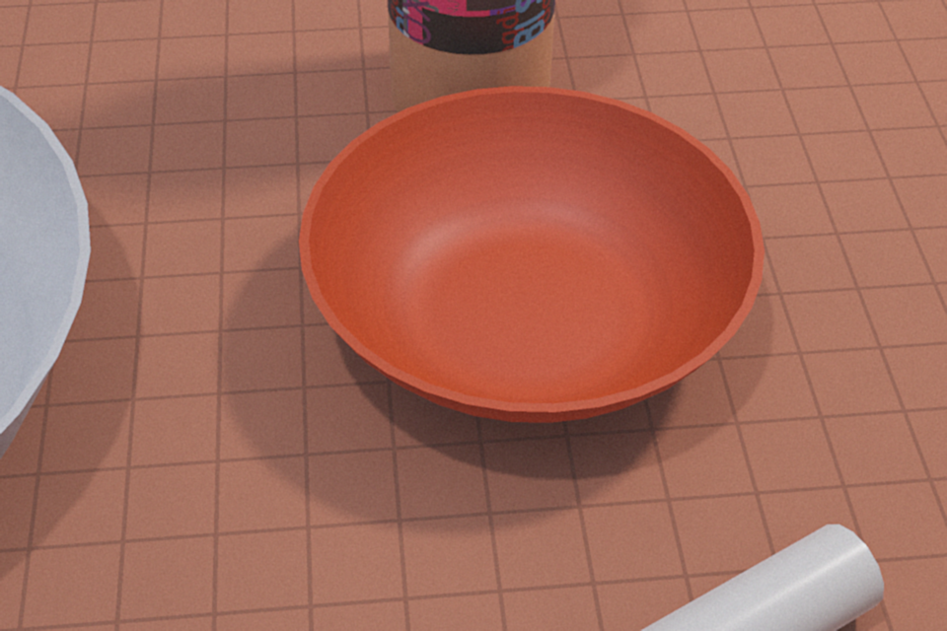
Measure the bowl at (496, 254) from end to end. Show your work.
True size ~ 14.0 cm
Opposite edges: (300, 254), (764, 254)
Apparent size = 764 - 300 = 464 px
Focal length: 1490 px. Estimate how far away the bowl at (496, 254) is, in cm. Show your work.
Depth = focal length * true size / apparent size = 1490 * 14.0 / 464 = 45.0 cm
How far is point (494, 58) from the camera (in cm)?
51.5
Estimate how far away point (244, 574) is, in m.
0.42
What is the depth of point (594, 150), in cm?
50.4
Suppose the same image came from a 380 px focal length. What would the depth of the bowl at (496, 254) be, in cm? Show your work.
Depth = focal length * true size / apparent size = 380 * 14.0 / 464 = 11.5 cm
